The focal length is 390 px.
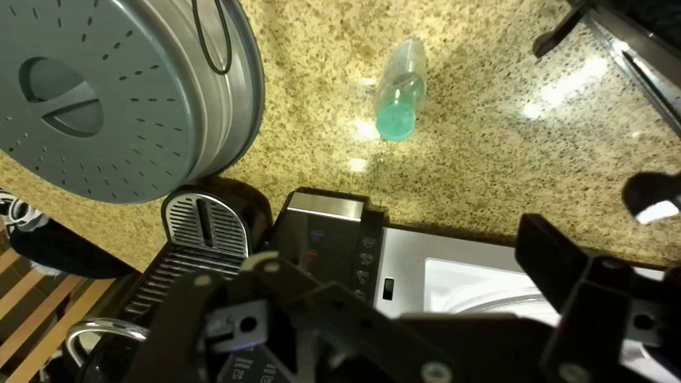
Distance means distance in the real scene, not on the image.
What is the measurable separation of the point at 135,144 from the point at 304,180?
16.1cm

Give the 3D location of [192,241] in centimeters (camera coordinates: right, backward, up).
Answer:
(-16.0, -41.4, -5.2)

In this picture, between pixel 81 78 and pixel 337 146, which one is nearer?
pixel 81 78

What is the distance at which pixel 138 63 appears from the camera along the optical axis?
0.878 ft

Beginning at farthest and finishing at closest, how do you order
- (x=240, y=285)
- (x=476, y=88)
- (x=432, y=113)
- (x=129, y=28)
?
(x=432, y=113), (x=476, y=88), (x=129, y=28), (x=240, y=285)

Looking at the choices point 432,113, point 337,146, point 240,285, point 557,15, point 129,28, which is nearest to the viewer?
point 240,285

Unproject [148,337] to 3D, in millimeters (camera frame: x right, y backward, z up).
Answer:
(-43, -87, -32)

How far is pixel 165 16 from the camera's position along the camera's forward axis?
26.6 cm

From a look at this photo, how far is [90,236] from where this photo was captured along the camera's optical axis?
53.9 cm

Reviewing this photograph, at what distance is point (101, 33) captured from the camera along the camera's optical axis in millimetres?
259

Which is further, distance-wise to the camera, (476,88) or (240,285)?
(476,88)

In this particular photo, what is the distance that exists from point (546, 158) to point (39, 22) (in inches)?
15.77

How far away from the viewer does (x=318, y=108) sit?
0.36 metres

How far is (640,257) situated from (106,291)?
3.404 feet

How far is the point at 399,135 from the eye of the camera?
228mm

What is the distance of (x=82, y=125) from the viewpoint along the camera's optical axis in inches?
12.63

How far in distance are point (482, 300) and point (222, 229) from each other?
0.885ft

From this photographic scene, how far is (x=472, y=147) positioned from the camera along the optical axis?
1.153 ft

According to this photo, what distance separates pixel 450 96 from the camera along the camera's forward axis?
326 mm

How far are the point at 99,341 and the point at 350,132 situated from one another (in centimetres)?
27.6

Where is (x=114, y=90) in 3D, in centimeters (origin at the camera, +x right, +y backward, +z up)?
(-16.6, -28.5, 7.5)

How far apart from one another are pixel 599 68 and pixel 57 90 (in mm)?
414

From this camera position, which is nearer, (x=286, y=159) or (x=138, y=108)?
(x=138, y=108)
